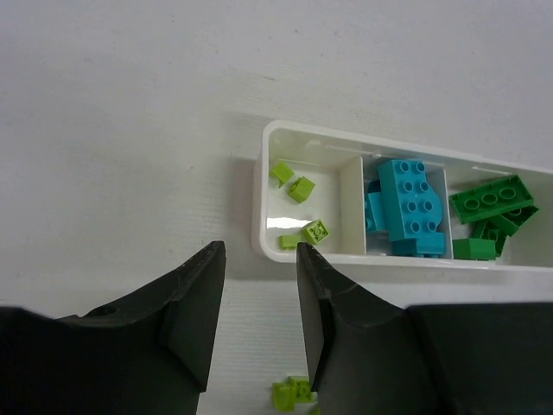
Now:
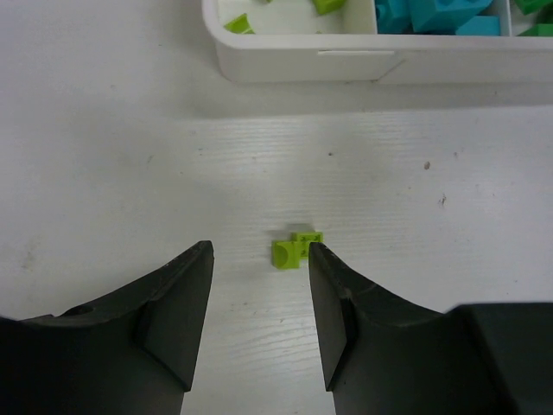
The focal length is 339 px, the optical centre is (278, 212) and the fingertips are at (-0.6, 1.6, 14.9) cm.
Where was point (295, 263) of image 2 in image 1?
[291, 406]
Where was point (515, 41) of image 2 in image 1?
[453, 264]
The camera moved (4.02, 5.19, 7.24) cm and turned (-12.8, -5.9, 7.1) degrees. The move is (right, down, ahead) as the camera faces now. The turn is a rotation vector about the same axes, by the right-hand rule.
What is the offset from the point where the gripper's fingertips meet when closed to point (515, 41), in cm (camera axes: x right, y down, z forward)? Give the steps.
In image 1: (453, 264)
Lens distortion: small
Without the rotation = (453, 264) rotated by (12.8, 5.9, -7.1) degrees = (500, 163)
Disparity in y = 163 − 41 = 122 px
Pixels from centre = 163 − 212 = -49 px
Depth = (focal length × move down − pixels from centre × move ahead) / disparity = (339 × 5.19 − (-49) × 7.24) / 122 = (1759.41 − (-354.76)) / 122 = 2114.17 / 122 = 17.3 cm
Right of the camera ≈ 12.2 cm
Down from the camera ≈ -8.8 cm
From the fingertips = (right, down, depth) − fingertips = (12.2, -8.8, 17.3) − (-0.6, 1.6, 14.9) = (12.8, -10.4, 2.4) cm
If I closed now, would that point be between the fingertips? no
